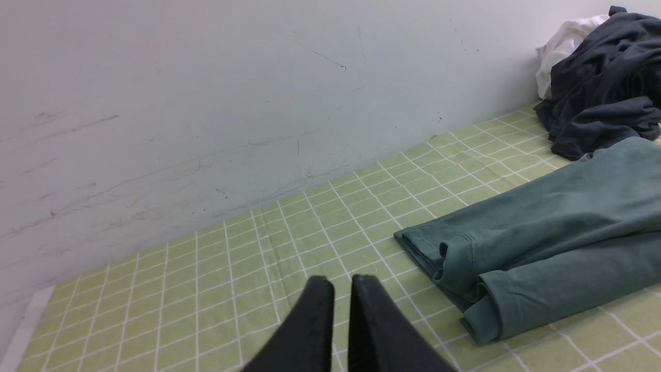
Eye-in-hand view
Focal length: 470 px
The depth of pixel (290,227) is 72.0 centimeters.
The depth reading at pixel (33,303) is 72.3 centimeters.
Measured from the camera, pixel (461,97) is 84.7 centimeters away.
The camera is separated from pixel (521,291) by 40.7 centimeters.
